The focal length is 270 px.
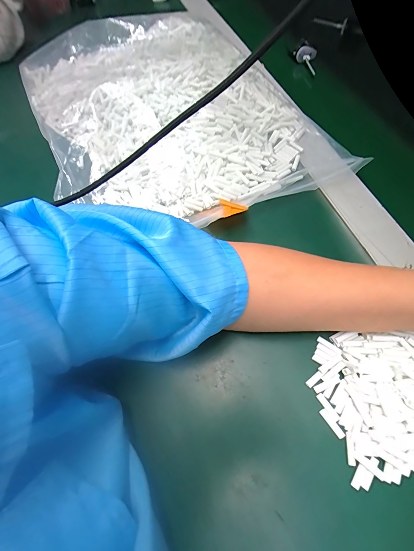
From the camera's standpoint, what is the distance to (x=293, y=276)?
21.1cm

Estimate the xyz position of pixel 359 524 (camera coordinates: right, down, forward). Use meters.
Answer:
(0.105, 0.173, 0.188)

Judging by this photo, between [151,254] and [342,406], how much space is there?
195 millimetres

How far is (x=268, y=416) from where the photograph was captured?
0.23 meters

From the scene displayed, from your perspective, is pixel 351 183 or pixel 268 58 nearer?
pixel 351 183

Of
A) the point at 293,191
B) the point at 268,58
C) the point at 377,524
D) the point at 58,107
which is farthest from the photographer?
the point at 268,58

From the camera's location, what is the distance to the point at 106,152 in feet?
1.18

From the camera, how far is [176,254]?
0.18 meters

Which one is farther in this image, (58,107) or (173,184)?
(58,107)

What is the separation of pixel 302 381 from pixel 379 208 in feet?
0.69

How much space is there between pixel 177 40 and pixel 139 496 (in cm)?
57.9

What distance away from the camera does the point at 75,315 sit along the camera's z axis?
14.4 centimetres

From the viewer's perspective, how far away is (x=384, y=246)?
0.935 ft

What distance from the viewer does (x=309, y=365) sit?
0.24 m

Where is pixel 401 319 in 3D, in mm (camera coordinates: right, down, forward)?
(153, 35, 214)

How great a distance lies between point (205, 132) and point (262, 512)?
0.39 metres

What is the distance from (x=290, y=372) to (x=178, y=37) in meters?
0.52

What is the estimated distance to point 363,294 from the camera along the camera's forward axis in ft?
0.67

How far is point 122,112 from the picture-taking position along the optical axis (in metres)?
0.38

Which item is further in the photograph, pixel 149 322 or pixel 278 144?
pixel 278 144

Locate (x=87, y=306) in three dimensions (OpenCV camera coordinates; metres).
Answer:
(-0.065, 0.017, 0.147)

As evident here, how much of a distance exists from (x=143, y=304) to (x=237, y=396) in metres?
0.12

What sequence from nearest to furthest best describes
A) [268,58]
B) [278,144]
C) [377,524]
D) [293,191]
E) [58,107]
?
[377,524], [293,191], [278,144], [58,107], [268,58]
